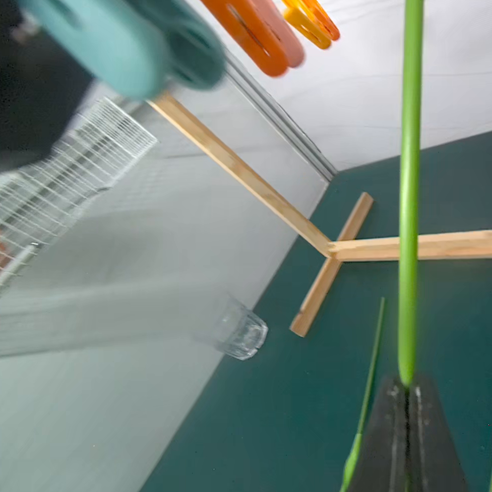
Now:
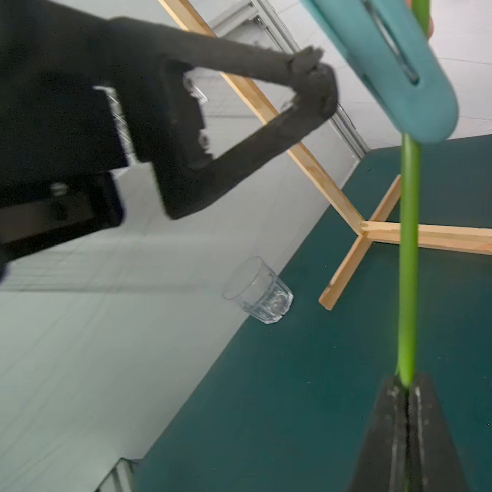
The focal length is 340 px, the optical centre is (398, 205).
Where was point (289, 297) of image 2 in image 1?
[263, 329]
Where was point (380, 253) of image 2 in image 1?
[350, 272]
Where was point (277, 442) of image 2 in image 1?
[253, 480]
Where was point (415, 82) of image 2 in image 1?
moved
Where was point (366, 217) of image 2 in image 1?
[333, 237]
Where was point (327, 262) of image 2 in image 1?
[300, 288]
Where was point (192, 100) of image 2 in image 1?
moved
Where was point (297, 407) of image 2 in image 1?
[273, 440]
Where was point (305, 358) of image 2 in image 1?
[280, 389]
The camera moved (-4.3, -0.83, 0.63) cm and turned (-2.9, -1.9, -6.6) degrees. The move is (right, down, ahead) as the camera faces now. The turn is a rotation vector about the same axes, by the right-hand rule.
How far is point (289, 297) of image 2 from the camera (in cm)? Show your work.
Same point in image 1: (263, 329)
Lens distortion: small, but non-square pixels can throw off triangulation
Depth by eye ≈ 61.8 cm
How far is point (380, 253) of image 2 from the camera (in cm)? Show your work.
Same point in image 1: (350, 272)
Lens distortion: small, but non-square pixels can throw off triangulation
Depth by eye ≈ 58.8 cm
